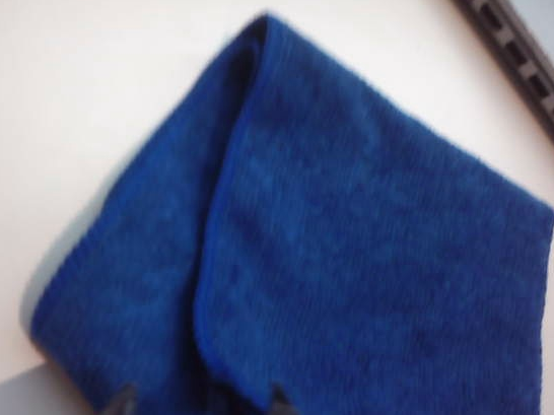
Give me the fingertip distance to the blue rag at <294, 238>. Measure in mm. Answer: It measures 72 millimeters.
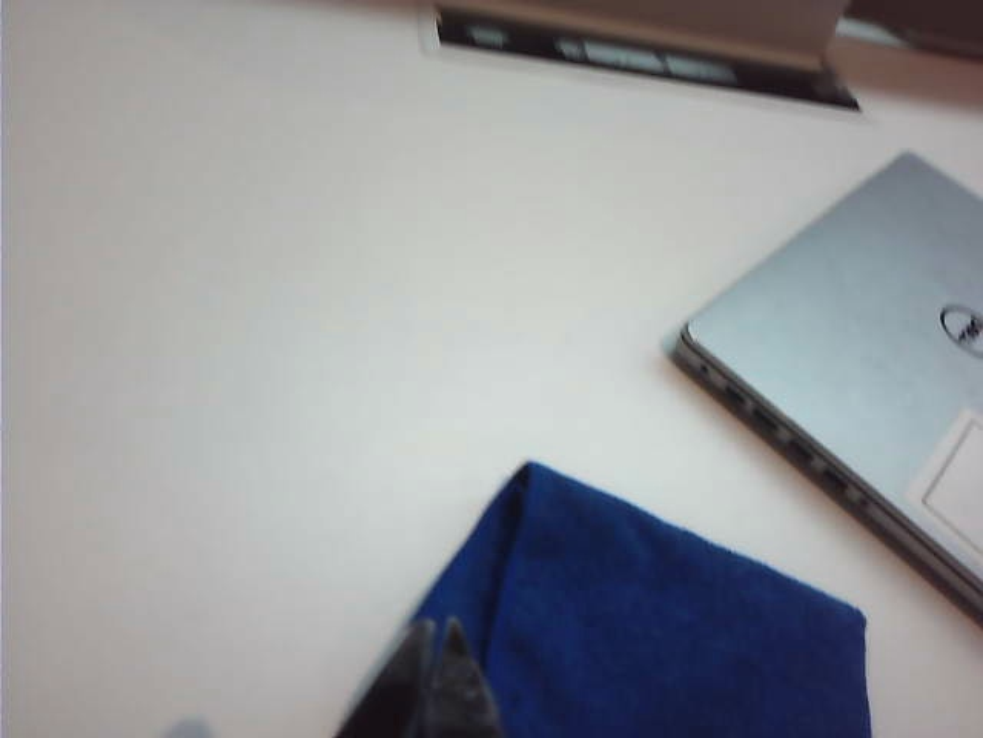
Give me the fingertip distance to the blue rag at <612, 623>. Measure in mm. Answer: It measures 190 millimeters.
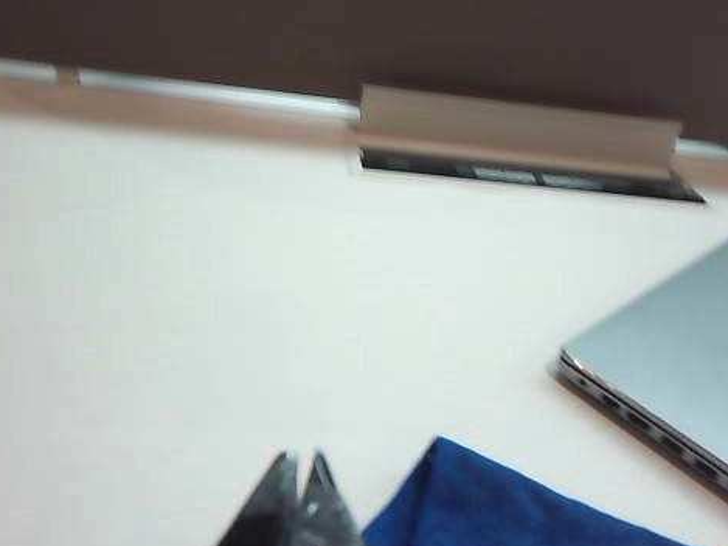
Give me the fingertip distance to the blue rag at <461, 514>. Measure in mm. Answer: It measures 276 millimeters.
